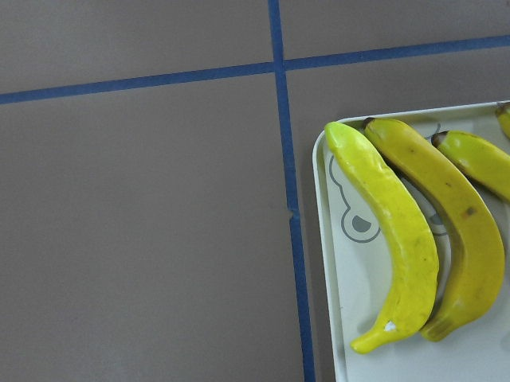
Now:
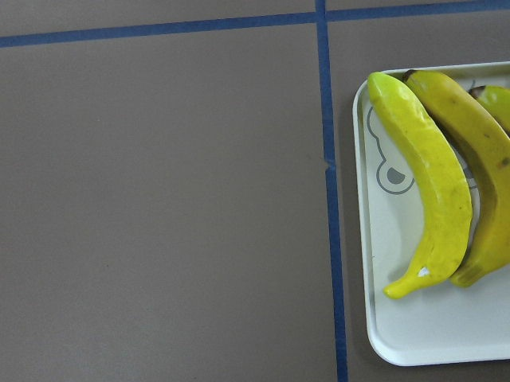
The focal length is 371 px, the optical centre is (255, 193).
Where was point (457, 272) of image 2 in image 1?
[426, 326]
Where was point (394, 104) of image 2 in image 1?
[350, 155]
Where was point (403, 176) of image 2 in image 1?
[369, 224]
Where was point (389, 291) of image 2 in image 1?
[356, 345]
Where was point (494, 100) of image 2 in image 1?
[457, 146]
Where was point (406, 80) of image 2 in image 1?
[363, 129]
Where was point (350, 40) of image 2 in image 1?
[309, 89]
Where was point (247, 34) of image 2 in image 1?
[207, 87]
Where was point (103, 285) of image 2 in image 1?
[72, 338]
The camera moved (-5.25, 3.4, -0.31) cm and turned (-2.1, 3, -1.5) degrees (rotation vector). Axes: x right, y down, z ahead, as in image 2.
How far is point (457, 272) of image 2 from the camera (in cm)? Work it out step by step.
Same point in image 1: (426, 326)
Lens distortion: small
With the camera's turn undone = (426, 326) rotated by (2.1, -3, 1.5) degrees = (398, 312)
Disparity in x = 398 - 457 = -59 px
Pixels from centre = 398 - 255 = 143 px
Depth = (focal length * move right - pixels from centre * move ahead) / disparity = (371 * (-5.25) - 143 * (-0.31)) / (-59) = (-1947.75 - (-44.33)) / (-59) = -1903.42 / (-59) = 32.3 cm
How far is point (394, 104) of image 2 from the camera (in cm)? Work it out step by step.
Same point in image 1: (350, 155)
Lens distortion: small
With the camera's turn undone = (350, 155) rotated by (2.1, -3, 1.5) degrees = (331, 144)
Disparity in x = 331 - 394 = -63 px
Pixels from centre = 331 - 255 = 76 px
Depth = (focal length * move right - pixels from centre * move ahead) / disparity = (371 * (-5.25) - 76 * (-0.31)) / (-63) = (-1947.75 - (-23.56)) / (-63) = -1924.19 / (-63) = 30.5 cm
